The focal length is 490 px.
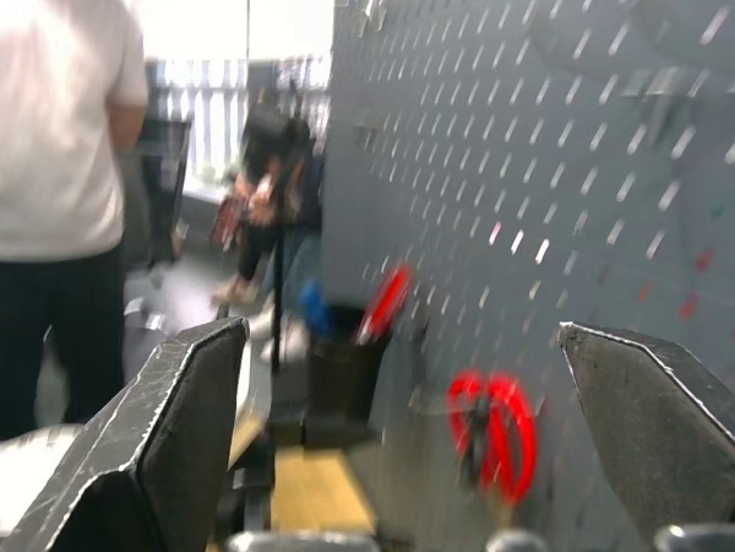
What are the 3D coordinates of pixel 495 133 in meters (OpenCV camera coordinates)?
(0.087, -0.097, 0.328)

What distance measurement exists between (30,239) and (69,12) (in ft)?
1.42

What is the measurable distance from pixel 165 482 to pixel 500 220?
0.30m

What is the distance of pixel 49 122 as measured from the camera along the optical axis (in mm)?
904

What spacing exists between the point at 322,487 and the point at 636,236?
492 mm

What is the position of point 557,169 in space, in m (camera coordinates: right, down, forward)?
(0.110, -0.061, 0.279)

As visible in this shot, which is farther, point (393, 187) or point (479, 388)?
point (393, 187)

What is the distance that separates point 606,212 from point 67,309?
1.04m

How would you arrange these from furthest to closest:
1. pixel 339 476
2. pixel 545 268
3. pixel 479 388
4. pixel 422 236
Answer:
1. pixel 339 476
2. pixel 422 236
3. pixel 479 388
4. pixel 545 268

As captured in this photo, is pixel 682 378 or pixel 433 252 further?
pixel 433 252

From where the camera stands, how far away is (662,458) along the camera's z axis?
0.07 m

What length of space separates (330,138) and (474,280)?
1.163 feet

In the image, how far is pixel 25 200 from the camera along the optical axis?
913 mm

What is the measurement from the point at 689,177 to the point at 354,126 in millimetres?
399

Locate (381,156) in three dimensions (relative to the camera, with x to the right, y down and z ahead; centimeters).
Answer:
(1.5, -12.3, 49.9)

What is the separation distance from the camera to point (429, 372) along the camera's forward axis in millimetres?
433

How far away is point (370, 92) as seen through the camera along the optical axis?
51.1 cm

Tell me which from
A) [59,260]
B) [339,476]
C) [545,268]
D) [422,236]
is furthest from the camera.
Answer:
[59,260]

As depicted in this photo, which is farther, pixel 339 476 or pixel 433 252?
pixel 339 476

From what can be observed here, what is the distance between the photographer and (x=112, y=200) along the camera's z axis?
0.97 metres

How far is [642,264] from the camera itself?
0.24 metres

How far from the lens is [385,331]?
16.47 inches

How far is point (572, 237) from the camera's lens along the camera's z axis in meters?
0.27
